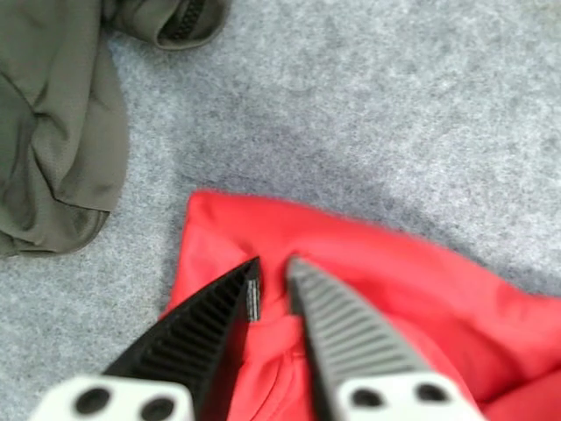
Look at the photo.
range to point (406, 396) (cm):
7.3
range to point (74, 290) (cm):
20.1
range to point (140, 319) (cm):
20.6
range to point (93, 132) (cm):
16.7
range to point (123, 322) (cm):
20.6
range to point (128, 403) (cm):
7.1
